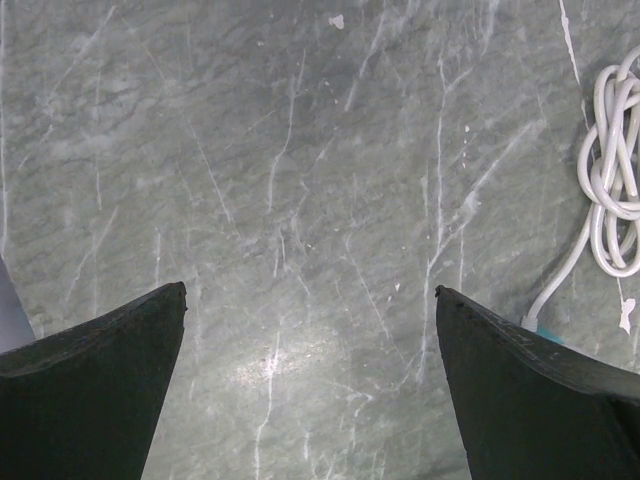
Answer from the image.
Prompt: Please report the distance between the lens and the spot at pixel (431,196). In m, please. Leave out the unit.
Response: 0.365

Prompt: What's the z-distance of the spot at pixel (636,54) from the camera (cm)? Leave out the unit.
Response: 31.3

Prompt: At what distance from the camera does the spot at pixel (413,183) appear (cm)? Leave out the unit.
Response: 36.3

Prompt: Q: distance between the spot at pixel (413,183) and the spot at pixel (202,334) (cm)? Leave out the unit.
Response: 22.3

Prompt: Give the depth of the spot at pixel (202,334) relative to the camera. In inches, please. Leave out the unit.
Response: 14.8

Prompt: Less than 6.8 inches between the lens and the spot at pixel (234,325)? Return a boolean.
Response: false

